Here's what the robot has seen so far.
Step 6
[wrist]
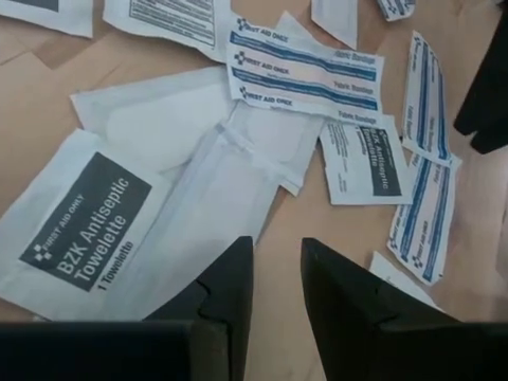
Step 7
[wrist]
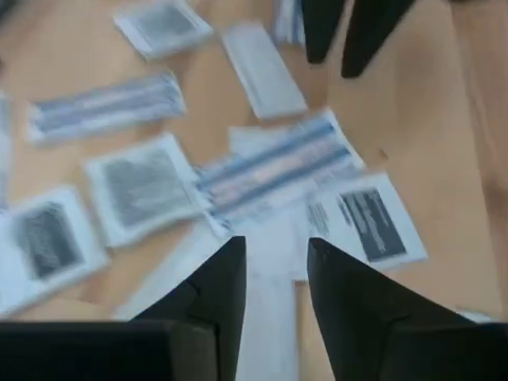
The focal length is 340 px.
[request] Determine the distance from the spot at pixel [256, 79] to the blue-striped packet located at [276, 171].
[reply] 72 mm.
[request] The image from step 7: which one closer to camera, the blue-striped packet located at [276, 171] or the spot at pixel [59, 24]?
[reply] The blue-striped packet located at [276, 171].
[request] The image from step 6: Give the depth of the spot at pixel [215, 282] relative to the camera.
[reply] 73 mm.
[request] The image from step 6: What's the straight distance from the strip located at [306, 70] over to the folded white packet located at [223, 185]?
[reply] 78 mm.
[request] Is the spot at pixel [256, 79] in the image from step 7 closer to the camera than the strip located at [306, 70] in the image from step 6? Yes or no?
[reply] No.
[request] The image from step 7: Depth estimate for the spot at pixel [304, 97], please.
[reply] 217 mm.
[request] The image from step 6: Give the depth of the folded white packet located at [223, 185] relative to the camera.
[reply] 128 mm.
